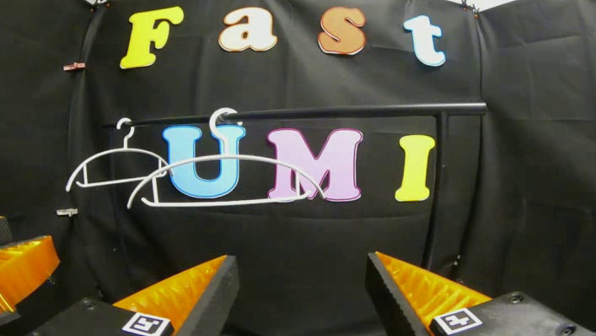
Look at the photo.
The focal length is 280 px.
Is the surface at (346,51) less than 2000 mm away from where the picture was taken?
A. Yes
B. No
A
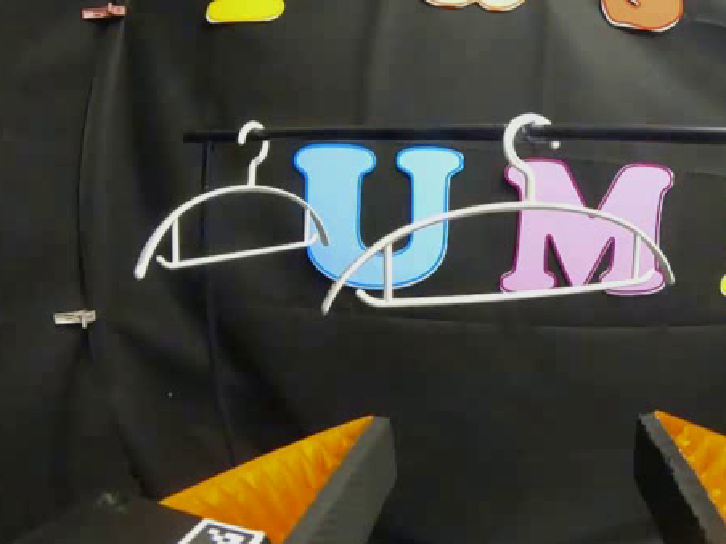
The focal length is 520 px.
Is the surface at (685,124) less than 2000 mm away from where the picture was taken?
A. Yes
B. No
A
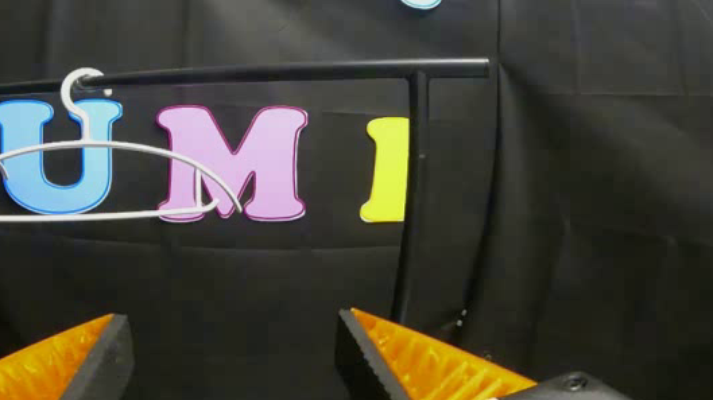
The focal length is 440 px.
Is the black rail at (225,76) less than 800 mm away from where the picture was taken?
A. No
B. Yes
B
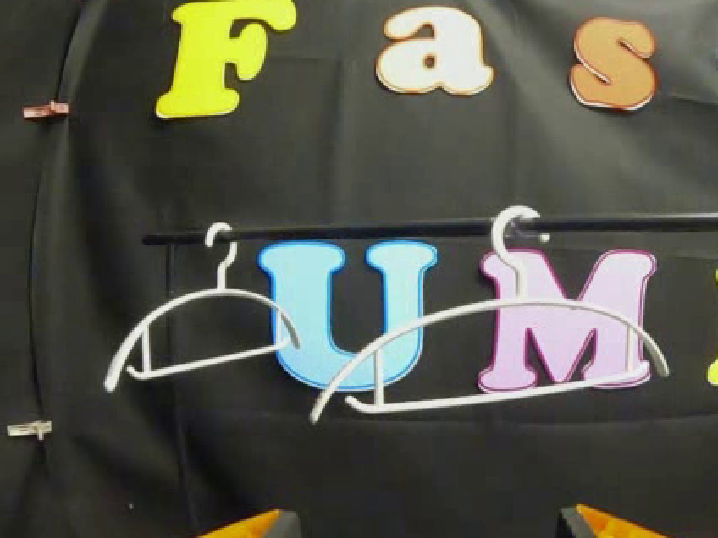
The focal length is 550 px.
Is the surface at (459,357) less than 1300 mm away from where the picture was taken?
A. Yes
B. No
A
